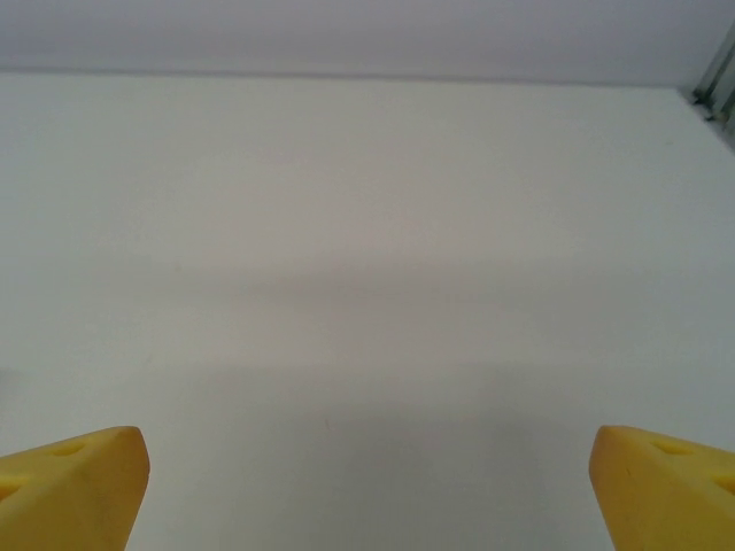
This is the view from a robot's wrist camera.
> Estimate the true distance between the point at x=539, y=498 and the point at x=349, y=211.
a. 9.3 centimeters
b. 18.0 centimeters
b
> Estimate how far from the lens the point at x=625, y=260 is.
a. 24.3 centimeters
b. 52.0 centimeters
a
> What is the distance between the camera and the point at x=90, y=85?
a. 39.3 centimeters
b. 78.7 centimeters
a
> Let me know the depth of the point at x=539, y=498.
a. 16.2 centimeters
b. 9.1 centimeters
a
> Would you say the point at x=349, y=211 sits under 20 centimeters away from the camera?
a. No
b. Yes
a
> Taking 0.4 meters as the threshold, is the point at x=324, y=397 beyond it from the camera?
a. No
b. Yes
a
